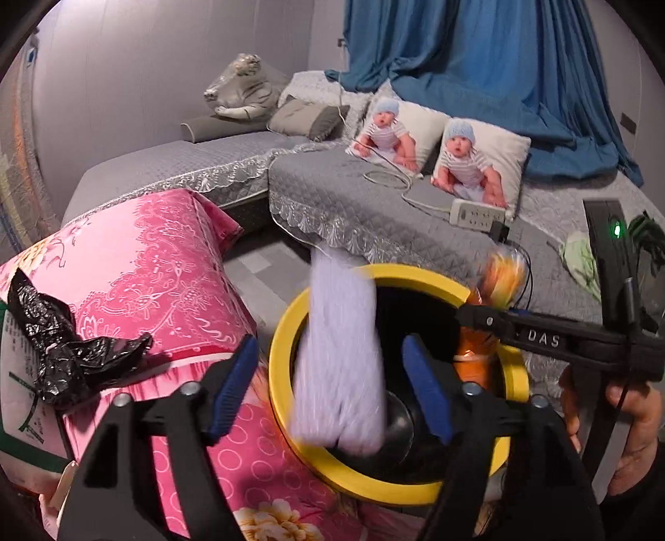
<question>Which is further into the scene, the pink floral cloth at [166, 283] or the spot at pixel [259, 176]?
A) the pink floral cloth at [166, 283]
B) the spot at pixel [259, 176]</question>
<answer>B)</answer>
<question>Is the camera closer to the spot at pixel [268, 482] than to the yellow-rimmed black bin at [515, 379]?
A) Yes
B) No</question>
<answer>A)</answer>
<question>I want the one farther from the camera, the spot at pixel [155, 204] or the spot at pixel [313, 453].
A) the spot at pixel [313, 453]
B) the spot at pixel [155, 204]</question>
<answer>B)</answer>
